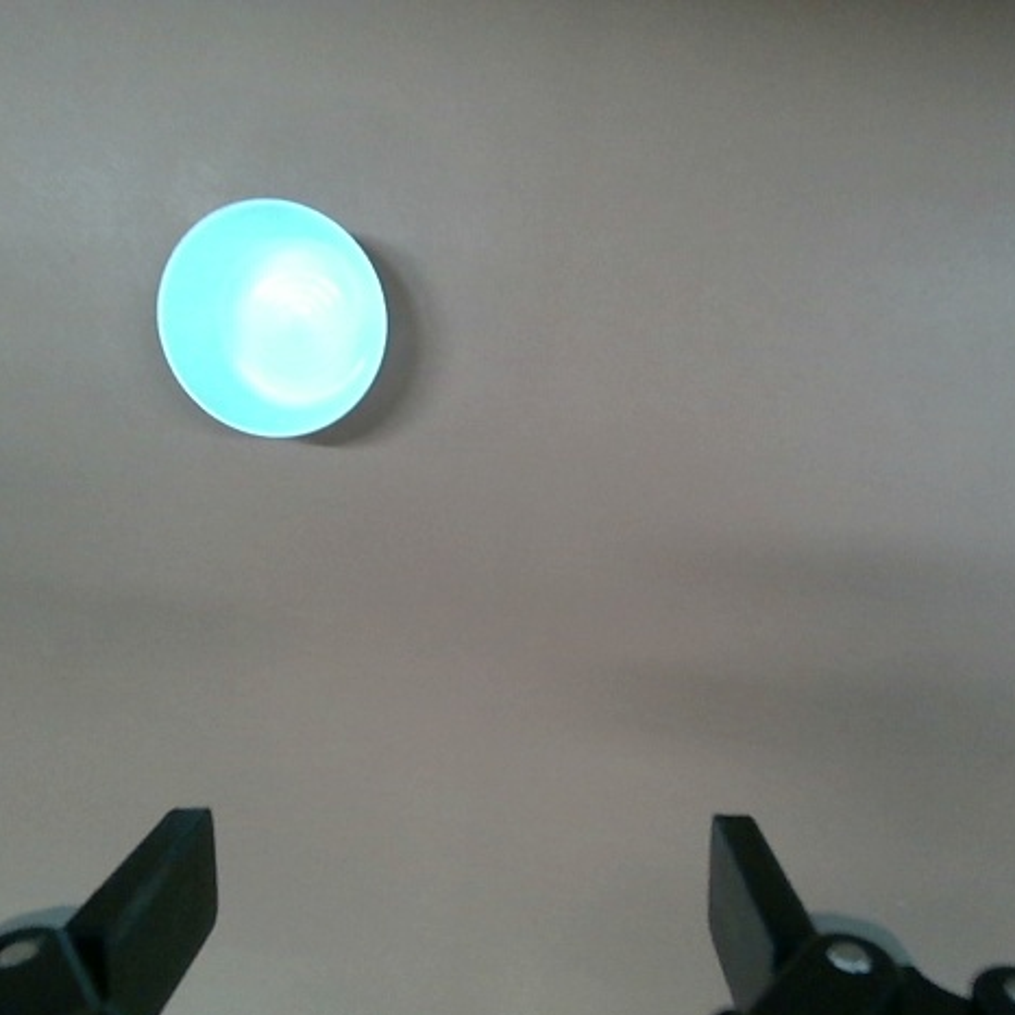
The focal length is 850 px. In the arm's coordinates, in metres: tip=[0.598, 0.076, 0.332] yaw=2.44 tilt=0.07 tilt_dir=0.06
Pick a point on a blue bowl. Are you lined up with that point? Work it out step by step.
Blue bowl: pixel (271, 299)
Going straight down, the gripper lands at: (529, 535)
Gap right in the image ≈ -0.141 m
Gap up in the image ≈ 0.136 m
Image right, in the arm's axes = (cos(yaw), sin(yaw)) = (cos(2.44), sin(2.44)) = (-0.764, 0.645)
Image up, in the arm's axes = (-sin(yaw), cos(yaw)) = (-0.645, -0.764)
Move = gap right × image right + gap up × image up = -0.141 × (-0.764, 0.645) + 0.136 × (-0.645, -0.764) = (0.020, -0.195) m
New position = tip + move = (0.598, 0.076) + (0.020, -0.195) = (0.618, -0.119) m
Length of the move = √(0.020² + (-0.195)²) = 0.196 m
Lined up (within 0.02 m)? 0.196 ≥ 0.02, so no
